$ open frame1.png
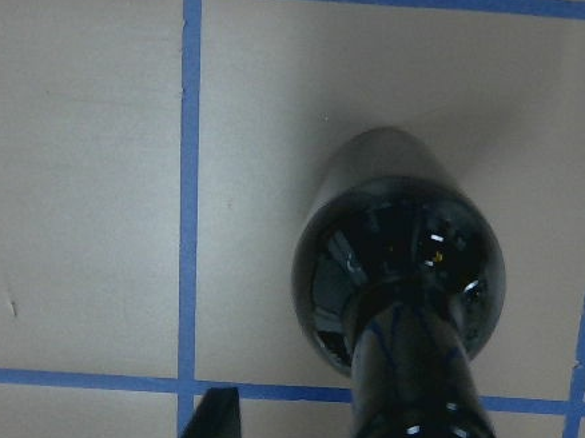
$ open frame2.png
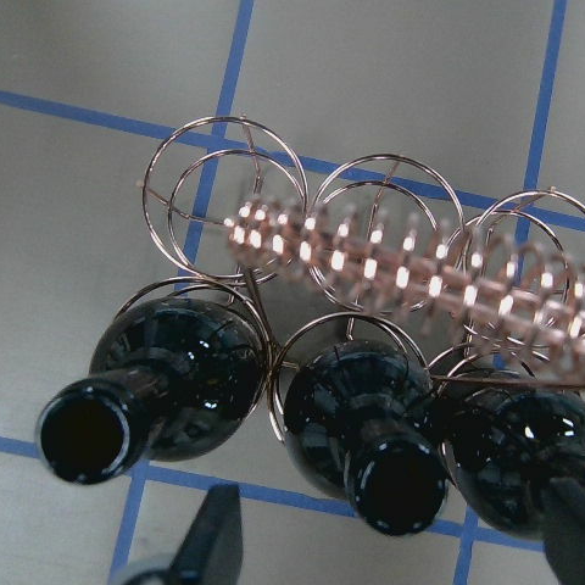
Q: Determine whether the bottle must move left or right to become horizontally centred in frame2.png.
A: right
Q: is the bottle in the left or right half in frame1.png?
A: right
